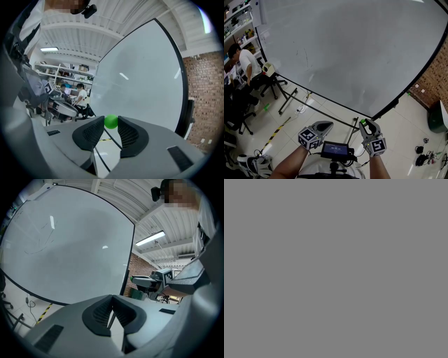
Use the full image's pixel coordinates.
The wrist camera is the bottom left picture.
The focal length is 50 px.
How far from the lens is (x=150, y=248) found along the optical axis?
2.673 metres

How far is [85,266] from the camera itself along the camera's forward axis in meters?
0.290

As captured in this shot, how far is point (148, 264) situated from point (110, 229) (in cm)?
437.4

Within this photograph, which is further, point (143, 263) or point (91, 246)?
point (143, 263)

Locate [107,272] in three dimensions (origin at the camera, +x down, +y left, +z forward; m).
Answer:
(0.038, 0.036, 0.375)

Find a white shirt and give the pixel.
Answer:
[207, 217]

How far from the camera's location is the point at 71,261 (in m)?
0.245

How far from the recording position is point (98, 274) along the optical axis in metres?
0.338

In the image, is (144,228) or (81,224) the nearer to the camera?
(81,224)

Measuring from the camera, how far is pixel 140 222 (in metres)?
1.279

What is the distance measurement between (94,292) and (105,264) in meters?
0.208

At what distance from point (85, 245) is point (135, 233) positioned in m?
2.544

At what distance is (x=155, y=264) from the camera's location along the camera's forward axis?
160.92 inches

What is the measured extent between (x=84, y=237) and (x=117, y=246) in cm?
25.6

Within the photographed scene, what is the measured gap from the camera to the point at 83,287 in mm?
287

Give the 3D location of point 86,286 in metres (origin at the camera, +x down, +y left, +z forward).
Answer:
(0.120, 0.159, 0.297)

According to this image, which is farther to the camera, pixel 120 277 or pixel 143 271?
pixel 143 271

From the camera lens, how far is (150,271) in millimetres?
3743
